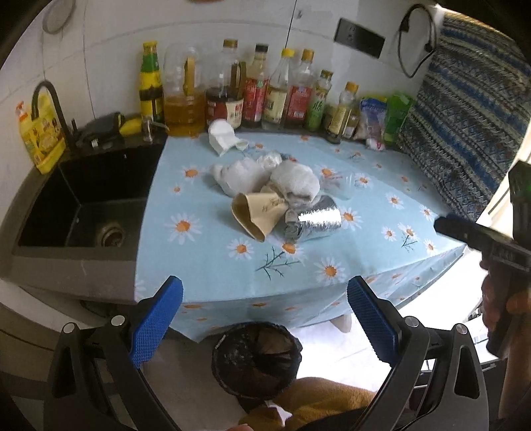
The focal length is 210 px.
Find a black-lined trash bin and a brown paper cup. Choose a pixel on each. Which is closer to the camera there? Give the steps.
Black-lined trash bin: at (256, 360), depth ≈ 58.5 cm
Brown paper cup: at (257, 215), depth ≈ 31.3 cm
Comparison: 31.3 < 58.5
Closer to the camera: brown paper cup
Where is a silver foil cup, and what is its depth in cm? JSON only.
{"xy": [315, 221], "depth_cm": 30.7}
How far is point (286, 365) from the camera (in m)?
0.513
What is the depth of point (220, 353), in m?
0.486
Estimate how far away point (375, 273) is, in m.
0.319
